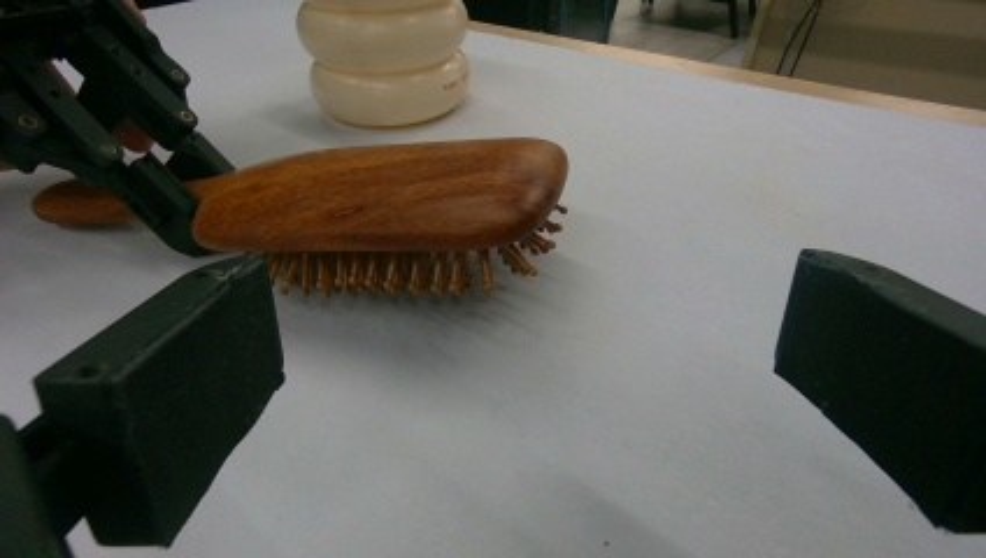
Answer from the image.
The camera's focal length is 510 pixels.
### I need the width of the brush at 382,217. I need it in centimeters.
approximately 5.3 cm

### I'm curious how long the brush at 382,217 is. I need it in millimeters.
approximately 152 mm

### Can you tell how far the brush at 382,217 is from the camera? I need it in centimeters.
approximately 15.9 cm

